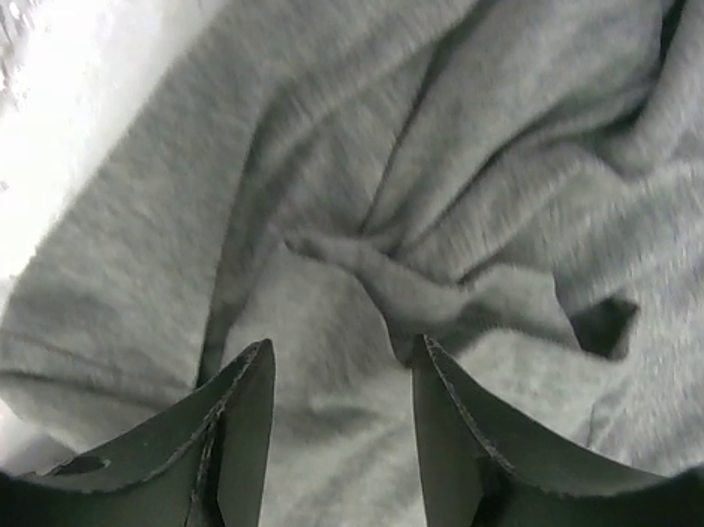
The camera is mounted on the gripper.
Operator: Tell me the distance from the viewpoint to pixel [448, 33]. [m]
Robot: The depth is 0.161 m.
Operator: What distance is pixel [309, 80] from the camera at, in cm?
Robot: About 15.2 cm.
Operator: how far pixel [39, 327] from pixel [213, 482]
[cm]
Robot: Looks like 10.5 cm.
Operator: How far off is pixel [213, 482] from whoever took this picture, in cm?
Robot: 8.0 cm.
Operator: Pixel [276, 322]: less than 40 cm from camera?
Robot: yep
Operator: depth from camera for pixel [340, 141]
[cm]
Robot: Around 16.8 cm.
